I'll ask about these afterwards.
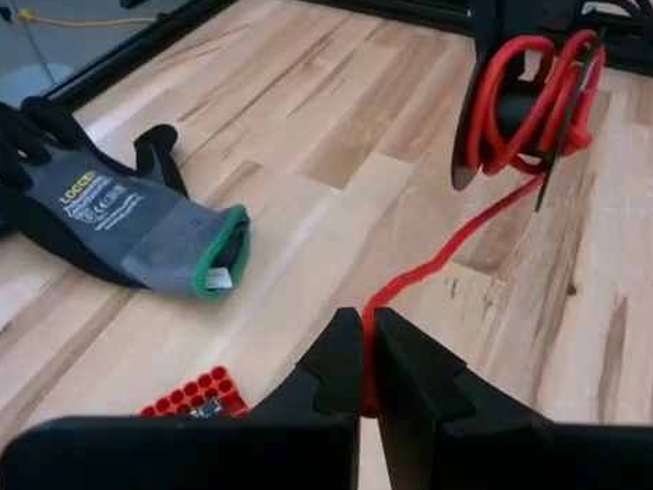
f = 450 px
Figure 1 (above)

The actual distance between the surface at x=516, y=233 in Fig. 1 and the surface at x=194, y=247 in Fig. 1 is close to 21.7 cm.
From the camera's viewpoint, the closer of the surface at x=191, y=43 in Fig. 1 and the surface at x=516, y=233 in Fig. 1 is the surface at x=516, y=233 in Fig. 1.
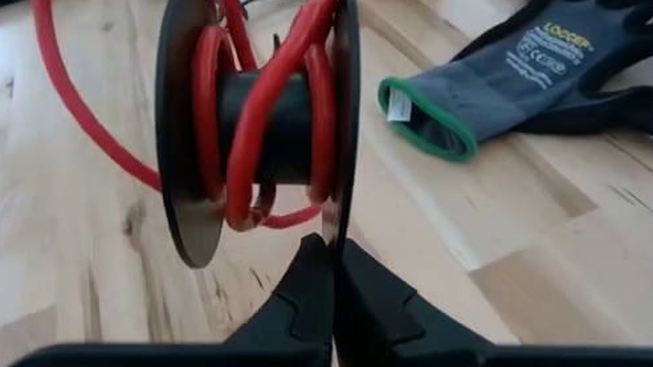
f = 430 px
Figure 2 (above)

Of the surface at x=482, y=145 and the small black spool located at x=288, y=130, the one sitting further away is the surface at x=482, y=145.
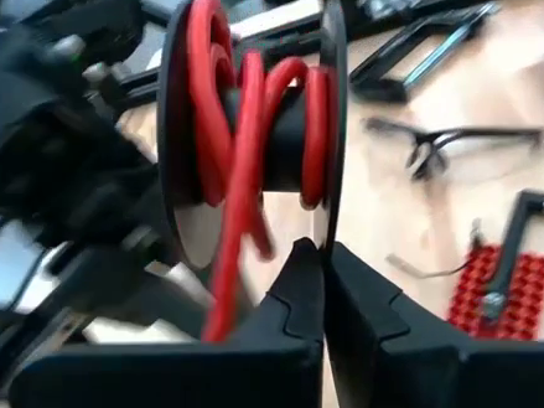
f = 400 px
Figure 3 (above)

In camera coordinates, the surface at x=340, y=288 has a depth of 8.0 cm.
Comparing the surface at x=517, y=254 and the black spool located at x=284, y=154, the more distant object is the surface at x=517, y=254.
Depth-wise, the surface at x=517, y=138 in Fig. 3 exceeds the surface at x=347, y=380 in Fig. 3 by 23.7 cm.
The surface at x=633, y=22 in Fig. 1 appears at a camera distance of 45.5 cm.
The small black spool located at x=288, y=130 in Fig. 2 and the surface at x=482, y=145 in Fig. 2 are 22.0 cm apart.
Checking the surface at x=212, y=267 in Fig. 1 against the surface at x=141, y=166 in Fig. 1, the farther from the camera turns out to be the surface at x=141, y=166 in Fig. 1.
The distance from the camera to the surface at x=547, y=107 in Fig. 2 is 28.7 cm.
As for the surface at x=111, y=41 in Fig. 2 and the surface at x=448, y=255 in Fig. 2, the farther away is the surface at x=111, y=41 in Fig. 2.
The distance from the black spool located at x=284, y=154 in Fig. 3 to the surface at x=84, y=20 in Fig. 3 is 15.0 cm.
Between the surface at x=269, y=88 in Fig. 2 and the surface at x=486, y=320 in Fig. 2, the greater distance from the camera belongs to the surface at x=486, y=320 in Fig. 2.
